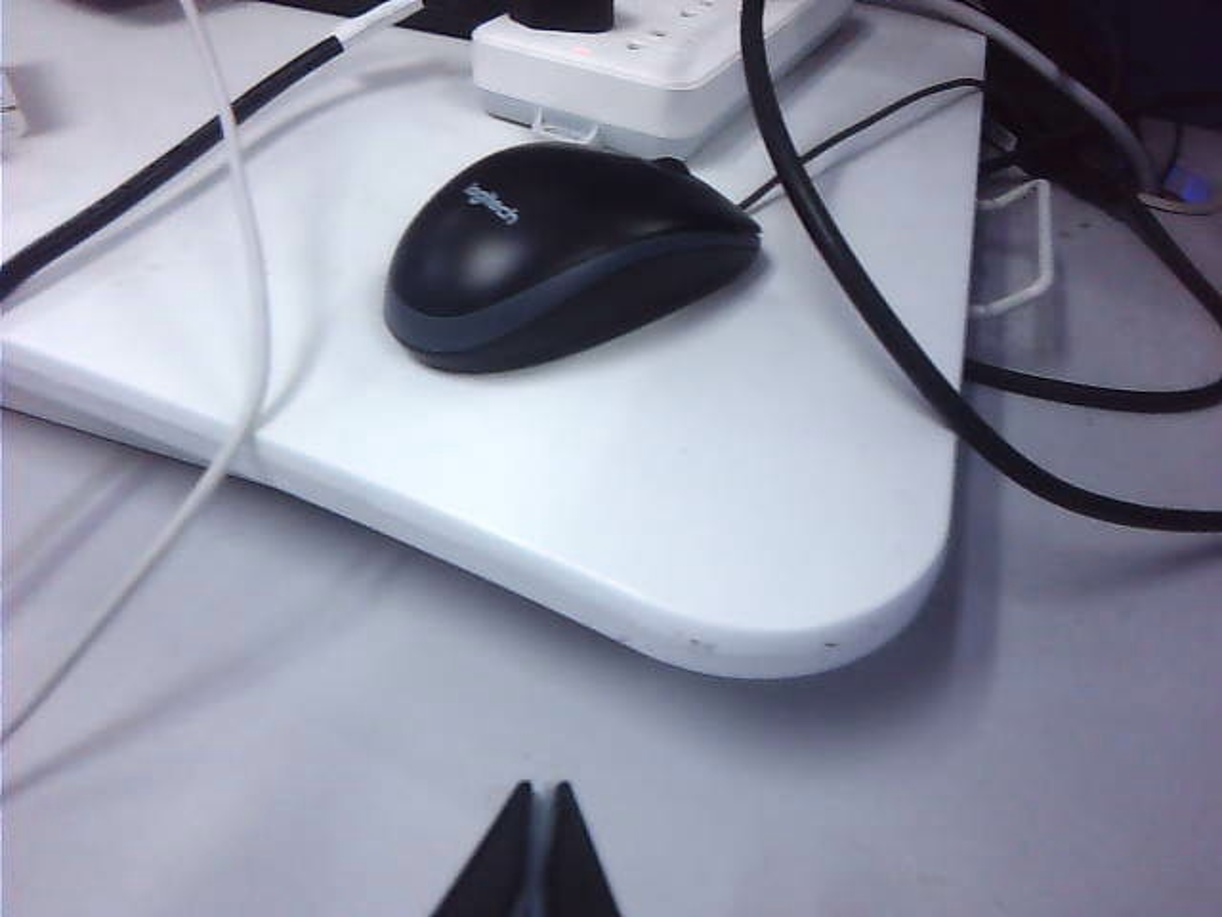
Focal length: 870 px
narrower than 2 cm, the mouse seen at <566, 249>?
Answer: No.
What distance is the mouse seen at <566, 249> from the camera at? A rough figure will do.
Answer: Somewhere near 21 cm.
